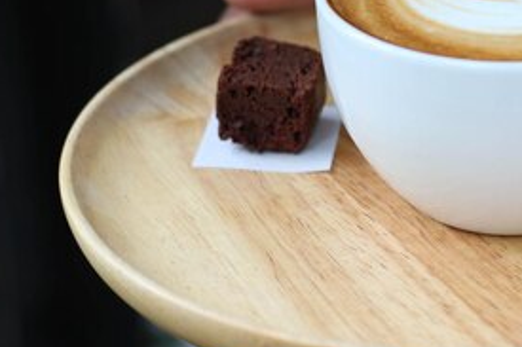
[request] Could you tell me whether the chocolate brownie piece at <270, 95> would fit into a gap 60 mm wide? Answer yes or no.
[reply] Yes.
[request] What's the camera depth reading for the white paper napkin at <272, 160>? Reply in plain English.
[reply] Estimated at 636 mm.
